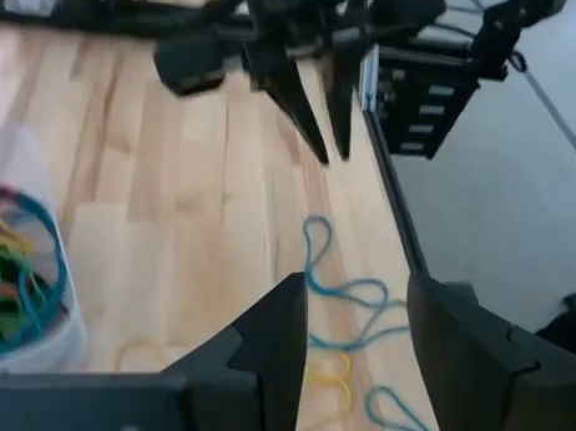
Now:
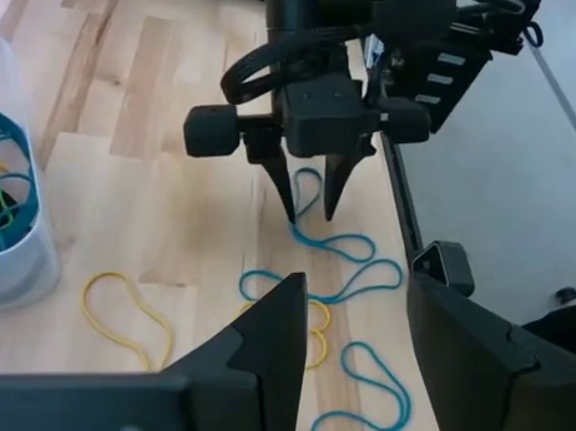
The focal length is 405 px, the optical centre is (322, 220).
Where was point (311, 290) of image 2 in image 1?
[330, 339]
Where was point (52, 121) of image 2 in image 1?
[71, 192]
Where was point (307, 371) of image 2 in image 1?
[334, 421]
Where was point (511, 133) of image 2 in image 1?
[503, 143]
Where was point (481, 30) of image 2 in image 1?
[467, 61]
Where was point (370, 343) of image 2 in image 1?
[391, 386]
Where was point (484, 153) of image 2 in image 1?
[478, 165]
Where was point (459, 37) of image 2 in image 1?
[446, 69]
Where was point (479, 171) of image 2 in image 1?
[475, 183]
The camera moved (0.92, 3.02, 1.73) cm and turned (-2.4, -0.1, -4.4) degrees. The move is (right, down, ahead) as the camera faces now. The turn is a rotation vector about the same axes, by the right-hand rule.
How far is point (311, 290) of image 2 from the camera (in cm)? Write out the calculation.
Same point in image 1: (330, 339)
Lens distortion: small
With the camera's turn undone = (330, 339) rotated by (2.4, 0.1, 4.4) degrees = (322, 321)
Disparity in y = 321 - 290 = 31 px
Pixels from centre = 321 - 220 = 101 px
Depth = (focal length · move down - pixels from centre · move ahead) / disparity = (405 · 3.02 - 101 · 1.73) / 31 = (1223.1 - 174.73) / 31 = 1048.37 / 31 = 33.8 cm
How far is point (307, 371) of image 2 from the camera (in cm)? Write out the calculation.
Same point in image 1: (334, 421)
Lens distortion: small
With the camera's turn undone = (334, 421) rotated by (2.4, 0.1, 4.4) degrees = (320, 401)
Disparity in y = 401 - 371 = 30 px
Pixels from centre = 401 - 220 = 181 px
Depth = (focal length · move down - pixels from centre · move ahead) / disparity = (405 · 3.02 - 181 · 1.73) / 30 = (1223.1 - 313.13) / 30 = 909.97 / 30 = 30.3 cm
